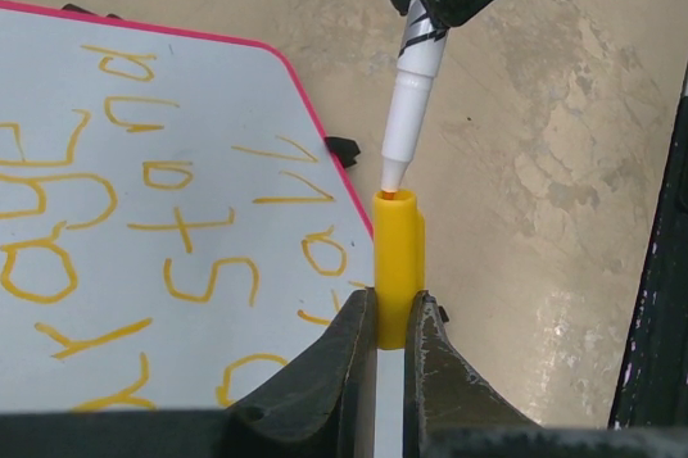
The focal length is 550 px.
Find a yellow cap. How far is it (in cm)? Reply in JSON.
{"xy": [394, 212], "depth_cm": 13.5}
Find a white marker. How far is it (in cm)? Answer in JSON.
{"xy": [425, 37], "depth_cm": 12.1}
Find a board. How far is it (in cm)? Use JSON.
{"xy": [122, 253], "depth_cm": 28.0}
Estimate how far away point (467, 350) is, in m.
0.415
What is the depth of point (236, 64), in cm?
41.2
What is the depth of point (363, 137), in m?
0.473
